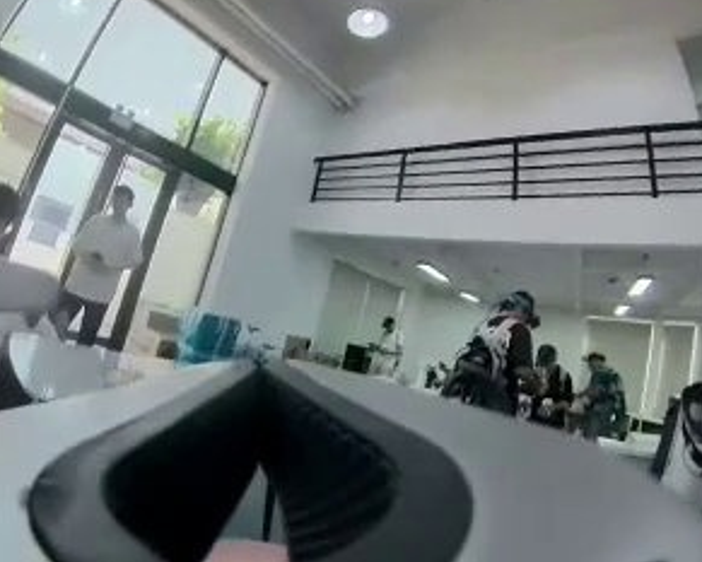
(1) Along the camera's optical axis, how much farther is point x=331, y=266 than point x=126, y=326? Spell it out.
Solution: Two hundred fifty-six centimetres.
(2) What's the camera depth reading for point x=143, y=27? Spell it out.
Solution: Three hundred twenty-five centimetres.
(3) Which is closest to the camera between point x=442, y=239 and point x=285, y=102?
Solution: Point x=442, y=239.
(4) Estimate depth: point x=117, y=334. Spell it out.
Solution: Three hundred seventy-nine centimetres.
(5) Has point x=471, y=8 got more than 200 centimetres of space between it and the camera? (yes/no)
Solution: Yes.
